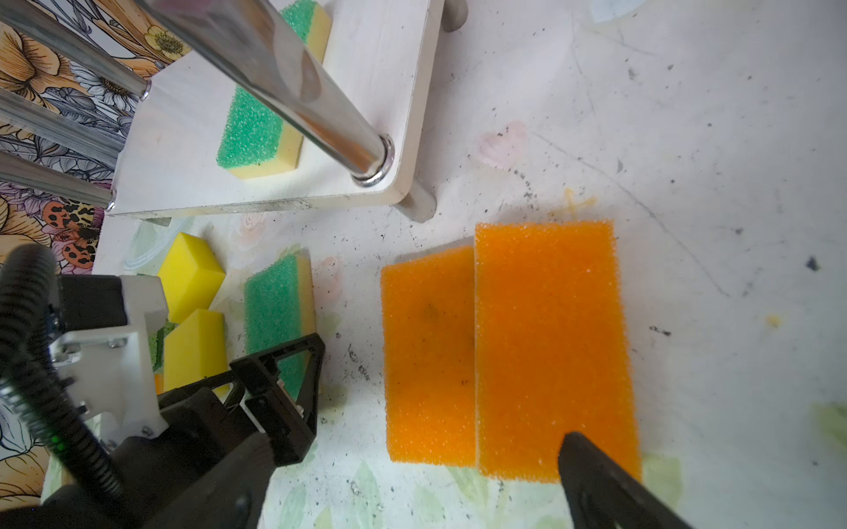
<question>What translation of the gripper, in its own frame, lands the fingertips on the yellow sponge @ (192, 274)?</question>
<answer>24.1 cm left, then 5.3 cm down, then 23.3 cm forward</answer>
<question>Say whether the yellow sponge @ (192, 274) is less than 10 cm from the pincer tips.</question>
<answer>No</answer>
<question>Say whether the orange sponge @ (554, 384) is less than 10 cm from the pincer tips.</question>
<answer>Yes</answer>
